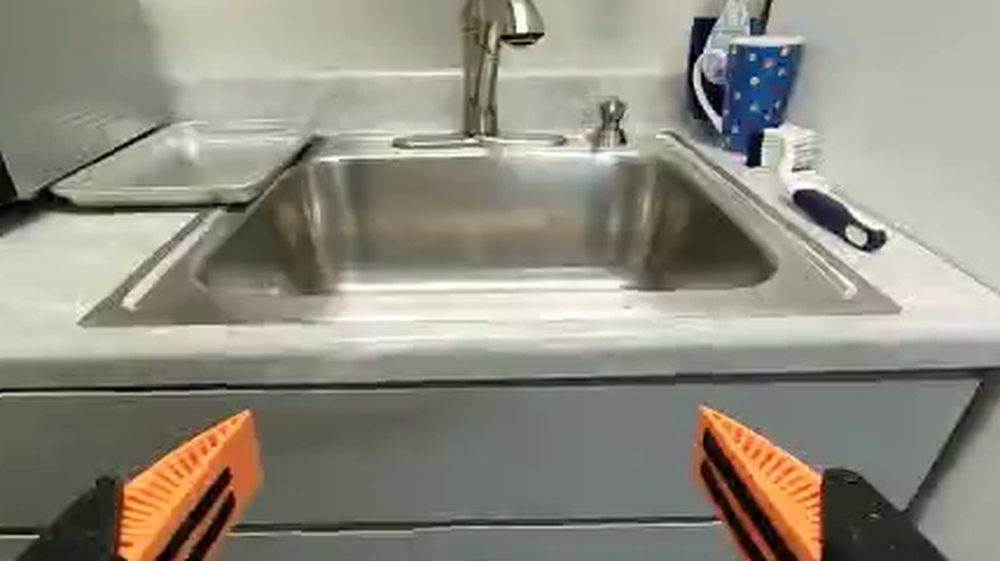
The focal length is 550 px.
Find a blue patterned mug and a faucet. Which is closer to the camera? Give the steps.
Blue patterned mug: pixel (760, 61), depth ~ 66.0 cm
Faucet: pixel (501, 19), depth ~ 55.4 cm
Comparison: 55.4 < 66.0
Answer: faucet
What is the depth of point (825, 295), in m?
0.415
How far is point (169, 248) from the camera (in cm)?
49.8
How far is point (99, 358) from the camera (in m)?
0.380
